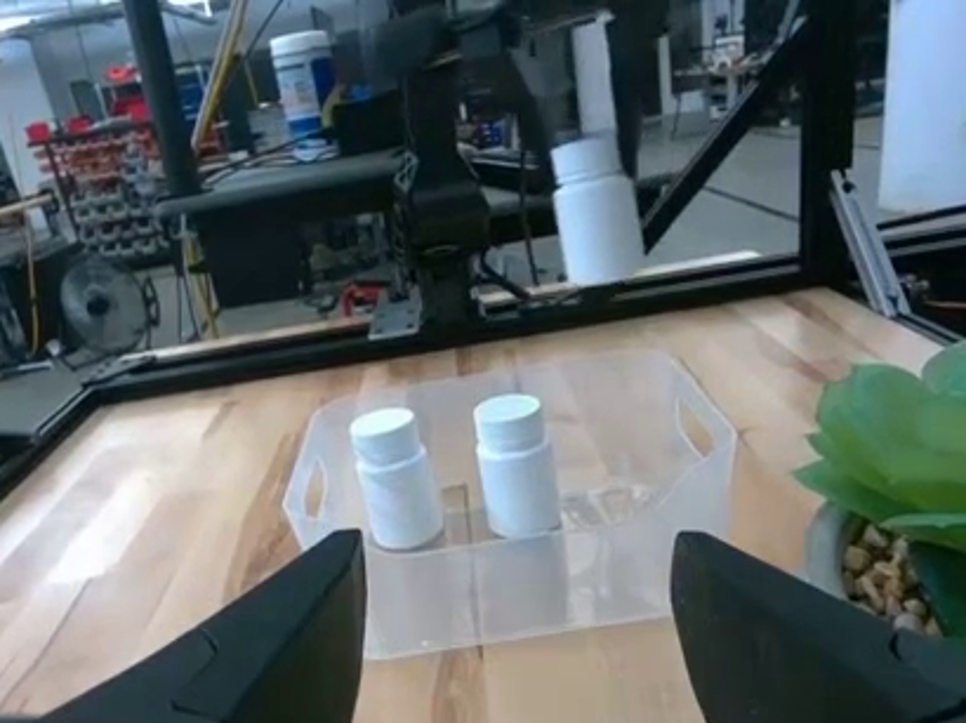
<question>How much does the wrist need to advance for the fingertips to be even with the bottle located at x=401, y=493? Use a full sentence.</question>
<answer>The bottle located at x=401, y=493 lies ahead of the gripper tips, along the gripper axis, by 29.1 cm.</answer>
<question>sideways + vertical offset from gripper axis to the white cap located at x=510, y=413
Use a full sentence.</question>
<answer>The sideways and vertical offset from the gripper's axis to the white cap located at x=510, y=413 is 2.0 cm to the right and 7.4 cm down.</answer>
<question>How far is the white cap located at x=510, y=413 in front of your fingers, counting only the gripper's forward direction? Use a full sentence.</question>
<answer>Measured along the approach axis, the fingertips are short of the white cap located at x=510, y=413 by 29.0 cm.</answer>
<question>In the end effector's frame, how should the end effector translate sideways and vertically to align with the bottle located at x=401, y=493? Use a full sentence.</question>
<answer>To center the bottle located at x=401, y=493 on the tool axis, the gripper moves 3.9 cm to the left and 12.2 cm down.</answer>
